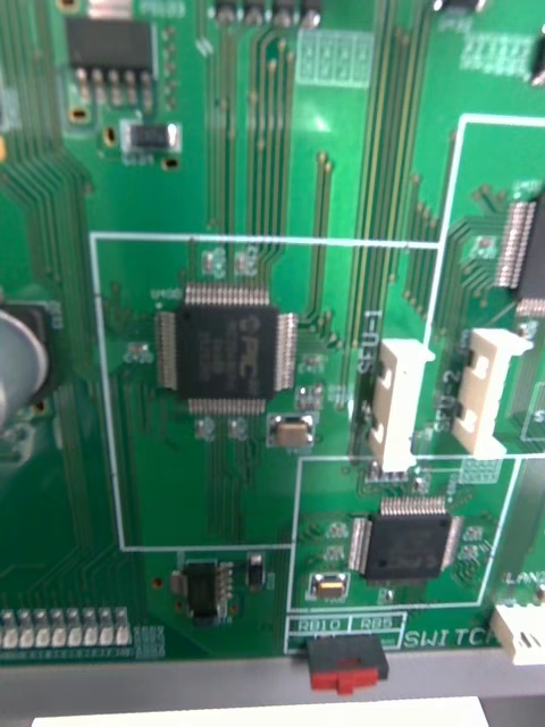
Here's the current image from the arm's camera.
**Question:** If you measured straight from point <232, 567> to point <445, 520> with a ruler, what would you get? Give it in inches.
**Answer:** approximately 1.0 inches

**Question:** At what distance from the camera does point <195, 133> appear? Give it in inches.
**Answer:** approximately 1.4 inches

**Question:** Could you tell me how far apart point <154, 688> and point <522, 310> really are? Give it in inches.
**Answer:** approximately 2.7 inches

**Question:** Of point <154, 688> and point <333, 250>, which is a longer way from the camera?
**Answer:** point <154, 688>

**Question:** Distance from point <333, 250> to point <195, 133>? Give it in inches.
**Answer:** approximately 0.6 inches

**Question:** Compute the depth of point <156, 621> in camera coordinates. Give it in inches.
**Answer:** approximately 2.2 inches

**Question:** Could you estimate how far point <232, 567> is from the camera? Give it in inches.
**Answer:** approximately 2.1 inches

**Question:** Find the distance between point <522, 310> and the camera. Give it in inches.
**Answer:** approximately 1.7 inches

